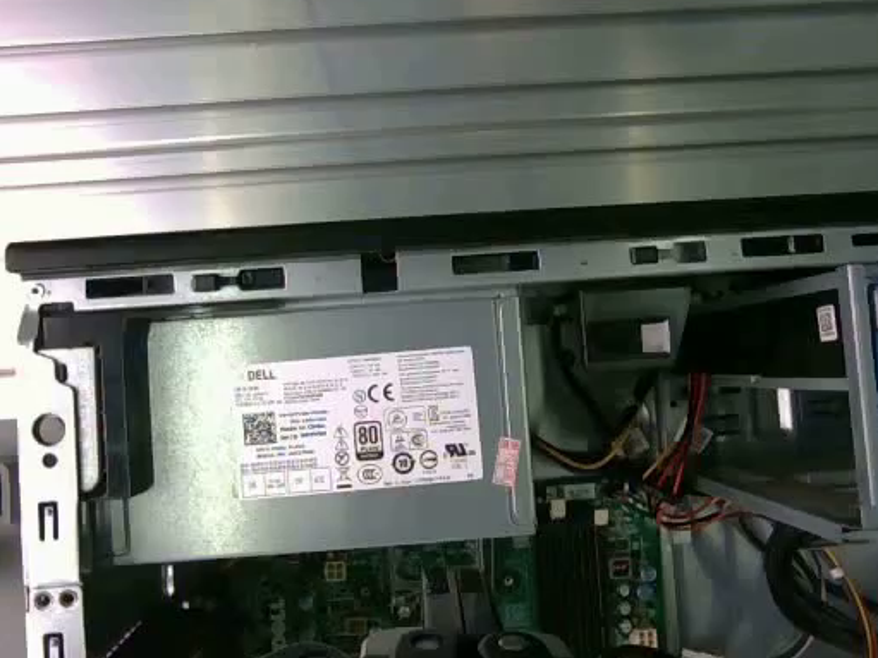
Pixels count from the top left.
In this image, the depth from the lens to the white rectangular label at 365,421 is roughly 21.5 centimeters.
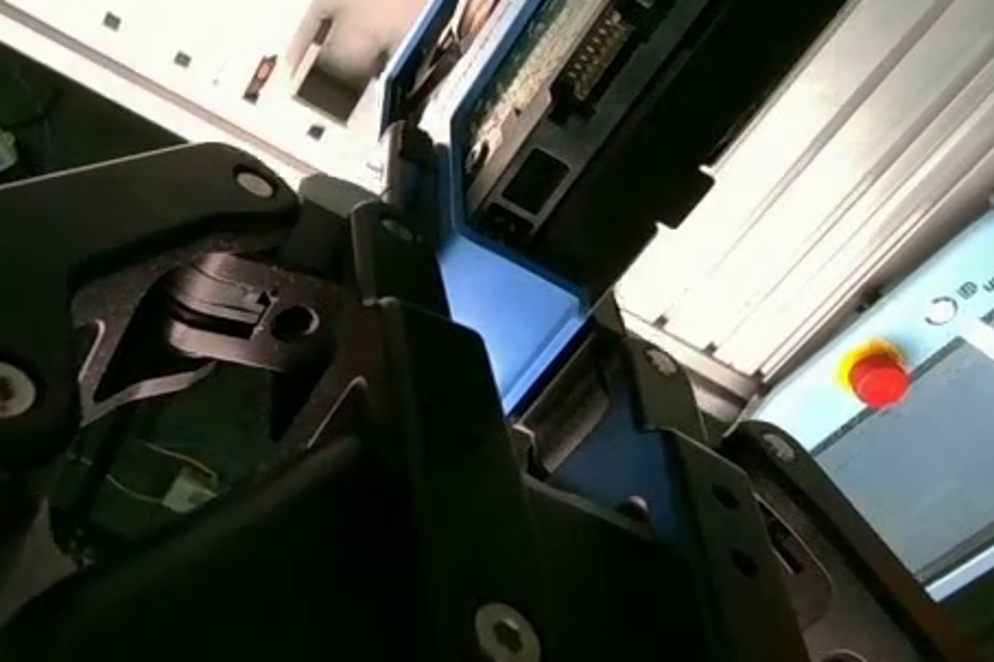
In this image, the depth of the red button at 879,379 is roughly 48.2 centimeters.
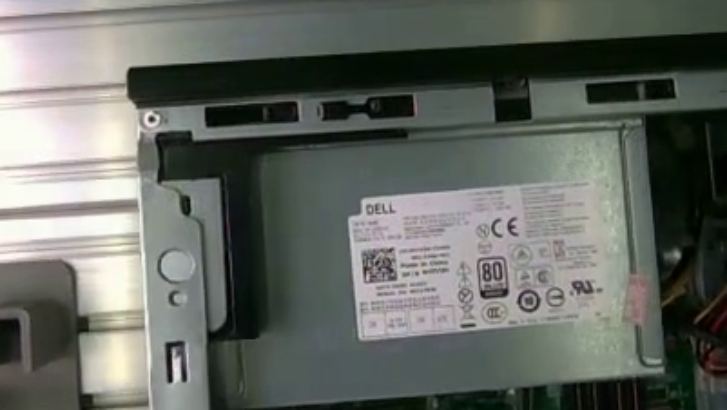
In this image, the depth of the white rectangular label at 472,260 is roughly 21.5 centimeters.
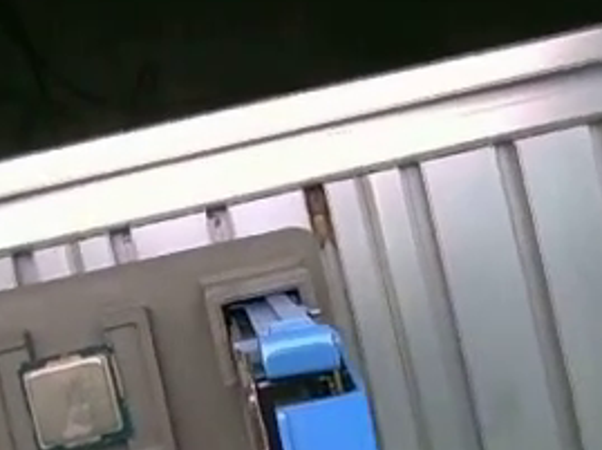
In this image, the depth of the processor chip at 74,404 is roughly 33.1 centimeters.
